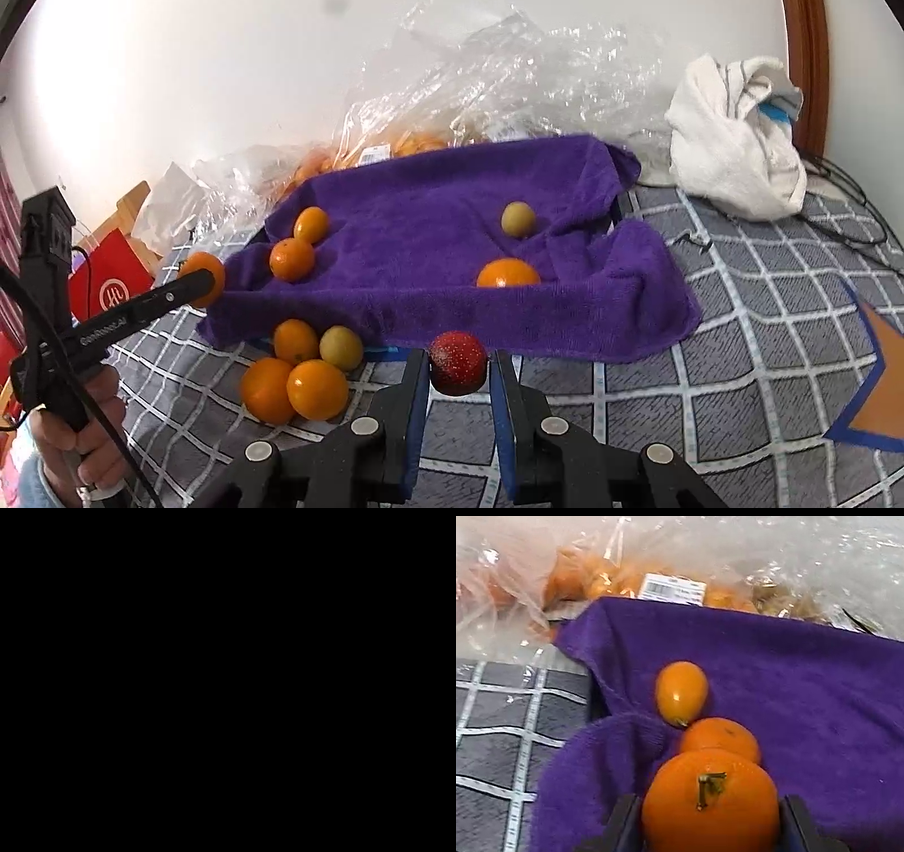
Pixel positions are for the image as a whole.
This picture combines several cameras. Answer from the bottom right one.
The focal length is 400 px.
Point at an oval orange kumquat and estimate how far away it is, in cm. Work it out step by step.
Location: (681, 693)
Endpoints: (654, 694), (707, 694)
Span in pixels = 707 − 654 = 53 px
Physical span ≈ 3.1 cm
Depth = focal length × physical span / span in pixels = 400 × 3.1 / 53 = 23.4 cm
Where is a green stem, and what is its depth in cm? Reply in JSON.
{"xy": [704, 788], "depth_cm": 10.4}
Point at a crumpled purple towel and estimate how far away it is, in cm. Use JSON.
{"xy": [834, 694], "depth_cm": 31.5}
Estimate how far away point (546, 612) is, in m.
0.335
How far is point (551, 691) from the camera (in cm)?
23.5
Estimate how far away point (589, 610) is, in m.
0.270
